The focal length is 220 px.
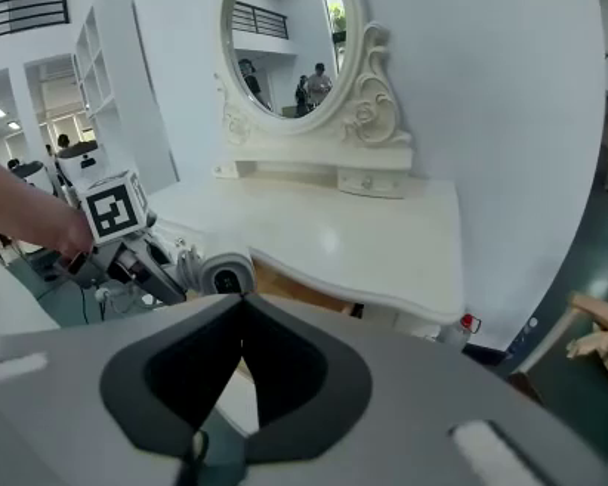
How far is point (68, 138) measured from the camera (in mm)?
2470

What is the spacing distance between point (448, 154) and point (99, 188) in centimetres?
75.8

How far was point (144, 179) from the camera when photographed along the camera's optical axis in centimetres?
113.9

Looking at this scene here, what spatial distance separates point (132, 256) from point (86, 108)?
2208mm

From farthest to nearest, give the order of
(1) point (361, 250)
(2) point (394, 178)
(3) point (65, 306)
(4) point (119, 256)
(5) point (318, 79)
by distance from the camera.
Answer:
1. (3) point (65, 306)
2. (5) point (318, 79)
3. (2) point (394, 178)
4. (1) point (361, 250)
5. (4) point (119, 256)

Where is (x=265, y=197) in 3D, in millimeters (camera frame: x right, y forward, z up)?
(-112, 651, 135)

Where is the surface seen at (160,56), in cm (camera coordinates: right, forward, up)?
(-76.6, 79.4, 103.2)

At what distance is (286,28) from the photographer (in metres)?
0.51

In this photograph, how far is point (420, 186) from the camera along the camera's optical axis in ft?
1.95

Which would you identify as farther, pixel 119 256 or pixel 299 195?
pixel 299 195

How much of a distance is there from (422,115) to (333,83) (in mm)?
269

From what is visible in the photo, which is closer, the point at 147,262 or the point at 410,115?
the point at 147,262

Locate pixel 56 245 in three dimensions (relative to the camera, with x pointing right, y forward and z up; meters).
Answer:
(-0.304, 0.180, -0.025)

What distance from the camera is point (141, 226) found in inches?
8.23

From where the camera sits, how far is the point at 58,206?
0.17m

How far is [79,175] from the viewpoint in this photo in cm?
154.2

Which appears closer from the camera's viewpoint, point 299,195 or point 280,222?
point 280,222

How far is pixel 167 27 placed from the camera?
650mm

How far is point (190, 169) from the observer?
121.0 cm

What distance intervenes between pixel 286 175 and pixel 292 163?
62 mm

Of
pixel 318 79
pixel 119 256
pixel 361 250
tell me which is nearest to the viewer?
pixel 119 256

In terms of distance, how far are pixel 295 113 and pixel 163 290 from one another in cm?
68.2

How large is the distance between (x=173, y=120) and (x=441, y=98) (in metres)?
1.33
